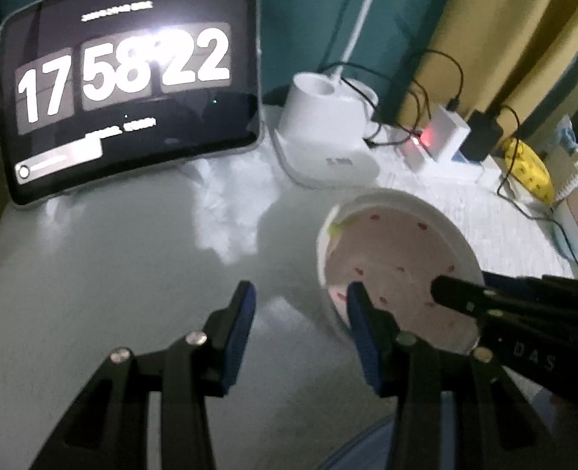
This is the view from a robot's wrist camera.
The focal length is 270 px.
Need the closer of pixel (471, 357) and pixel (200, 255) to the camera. pixel (471, 357)
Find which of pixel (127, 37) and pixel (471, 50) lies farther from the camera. pixel (471, 50)
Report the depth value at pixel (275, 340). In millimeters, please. 153
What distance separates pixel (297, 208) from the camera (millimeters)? 214
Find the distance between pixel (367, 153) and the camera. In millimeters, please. 264
